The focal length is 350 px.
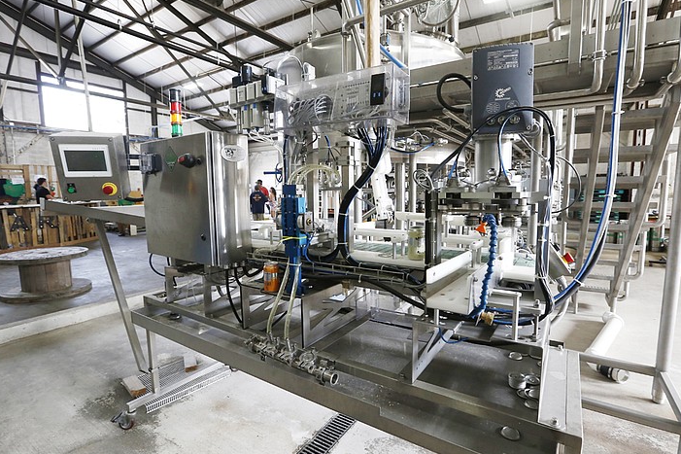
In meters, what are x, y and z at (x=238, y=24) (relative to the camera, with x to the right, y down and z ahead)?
(-1.44, -2.85, 5.00)

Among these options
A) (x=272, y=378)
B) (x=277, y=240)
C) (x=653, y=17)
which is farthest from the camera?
(x=653, y=17)

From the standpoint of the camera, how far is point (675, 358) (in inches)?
101

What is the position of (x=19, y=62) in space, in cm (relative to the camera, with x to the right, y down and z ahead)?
(-761, -390, 852)

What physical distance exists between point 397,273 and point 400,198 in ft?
8.94

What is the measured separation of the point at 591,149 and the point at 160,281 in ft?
15.4

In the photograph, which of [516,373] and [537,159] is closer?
[516,373]

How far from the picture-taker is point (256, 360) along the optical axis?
1.19 metres

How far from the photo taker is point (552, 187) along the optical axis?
0.86 metres

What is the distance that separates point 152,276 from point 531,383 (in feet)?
16.0

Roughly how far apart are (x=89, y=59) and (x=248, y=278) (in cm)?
1158

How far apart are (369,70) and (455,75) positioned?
260 mm

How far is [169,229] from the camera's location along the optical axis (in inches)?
56.8

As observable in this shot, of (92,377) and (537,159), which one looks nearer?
(537,159)

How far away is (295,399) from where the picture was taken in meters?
2.26

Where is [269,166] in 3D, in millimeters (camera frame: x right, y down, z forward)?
(-2509, -2134, 12519)

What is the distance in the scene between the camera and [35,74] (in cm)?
876

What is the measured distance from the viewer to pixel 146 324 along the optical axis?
168 centimetres

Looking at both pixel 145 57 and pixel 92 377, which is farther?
pixel 145 57

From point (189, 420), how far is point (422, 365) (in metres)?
1.73

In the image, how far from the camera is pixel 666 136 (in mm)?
1923

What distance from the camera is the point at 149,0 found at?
6.62m

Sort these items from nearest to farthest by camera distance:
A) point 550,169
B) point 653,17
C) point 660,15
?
1. point 550,169
2. point 660,15
3. point 653,17
